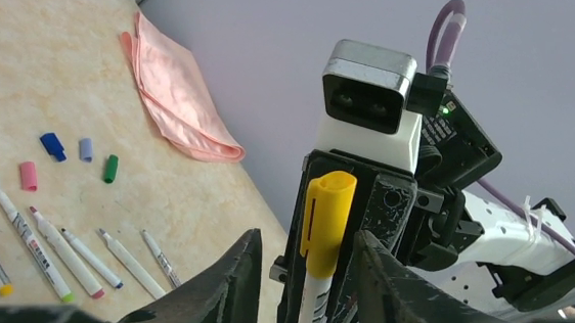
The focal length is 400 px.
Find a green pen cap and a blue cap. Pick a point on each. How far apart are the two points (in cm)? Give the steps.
Green pen cap: at (112, 164), depth ≈ 51.3 cm
Blue cap: at (50, 141), depth ≈ 44.6 cm
Difference in the image plane ≈ 4.3 cm
Depth difference = 51.3 - 44.6 = 6.7 cm
Total distance = √(difference in the image plane² + depth difference²) = √(4.3² + 6.7²) = 8.0 cm
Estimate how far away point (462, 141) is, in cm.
26.7
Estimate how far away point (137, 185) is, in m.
0.546
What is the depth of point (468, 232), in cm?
34.1
